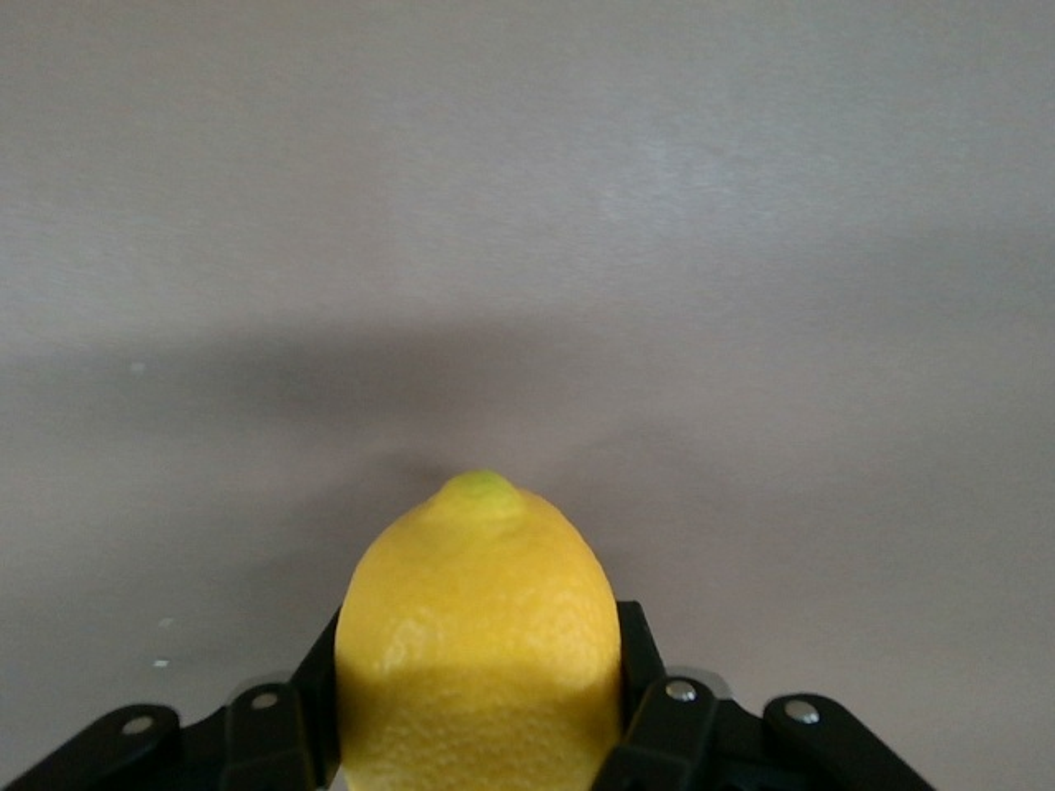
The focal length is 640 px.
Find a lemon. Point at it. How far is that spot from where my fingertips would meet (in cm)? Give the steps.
Where the fingertips would meet: at (489, 630), depth ≈ 16.4 cm
Lemon: at (478, 643), depth ≈ 11.8 cm
Ahead = object depth - fingertip depth = 11.8 - 16.4 = -4.6 cm
Right of the fingertips ≈ 0.1 cm
Down from the fingertips ≈ -1.4 cm
Distance = √(ahead² + right² + down²) = √((-4.6)² + 0.1² + (-1.4)²) = 4.8 cm
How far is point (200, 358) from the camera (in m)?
0.188
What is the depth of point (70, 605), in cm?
20.1
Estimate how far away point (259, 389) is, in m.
0.191
